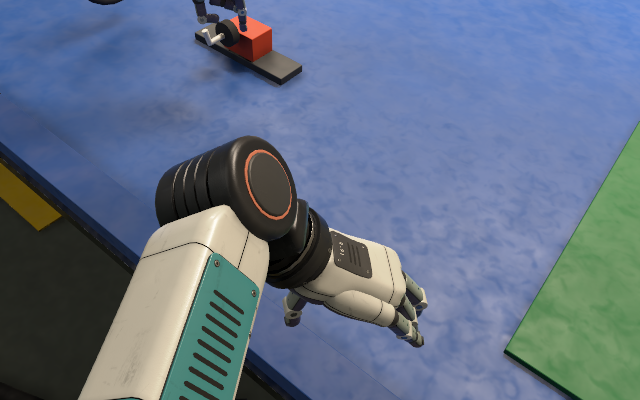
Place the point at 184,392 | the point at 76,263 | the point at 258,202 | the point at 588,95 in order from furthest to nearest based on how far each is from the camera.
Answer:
the point at 76,263 > the point at 588,95 > the point at 258,202 > the point at 184,392

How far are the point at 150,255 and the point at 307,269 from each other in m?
0.12

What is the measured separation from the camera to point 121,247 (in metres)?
0.76

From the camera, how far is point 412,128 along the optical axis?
3.290ft

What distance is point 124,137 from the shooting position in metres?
0.94

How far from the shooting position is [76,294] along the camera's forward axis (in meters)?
1.67

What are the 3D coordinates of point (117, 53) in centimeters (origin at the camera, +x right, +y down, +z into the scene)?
(-44.2, -31.9, 111.7)

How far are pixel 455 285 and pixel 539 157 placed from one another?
0.36 metres

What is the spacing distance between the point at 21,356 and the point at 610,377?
5.091 ft

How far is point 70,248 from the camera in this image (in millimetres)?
1791

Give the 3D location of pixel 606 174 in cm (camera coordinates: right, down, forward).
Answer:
(52.9, -4.7, 94.5)

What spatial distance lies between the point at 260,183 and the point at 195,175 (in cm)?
4.1

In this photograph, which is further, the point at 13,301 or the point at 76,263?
the point at 76,263

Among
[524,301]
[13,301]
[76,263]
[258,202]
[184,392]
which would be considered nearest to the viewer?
[184,392]

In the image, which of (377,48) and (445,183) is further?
(377,48)

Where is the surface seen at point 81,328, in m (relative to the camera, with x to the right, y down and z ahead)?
(-0.744, 0.401, 1.598)

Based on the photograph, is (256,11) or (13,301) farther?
(13,301)

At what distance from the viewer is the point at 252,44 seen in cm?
105.8

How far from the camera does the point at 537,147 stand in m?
0.98

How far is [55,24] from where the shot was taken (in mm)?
1180

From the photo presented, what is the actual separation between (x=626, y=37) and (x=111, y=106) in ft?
4.00

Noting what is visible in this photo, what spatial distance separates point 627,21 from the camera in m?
1.32

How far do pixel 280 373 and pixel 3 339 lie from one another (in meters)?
1.33
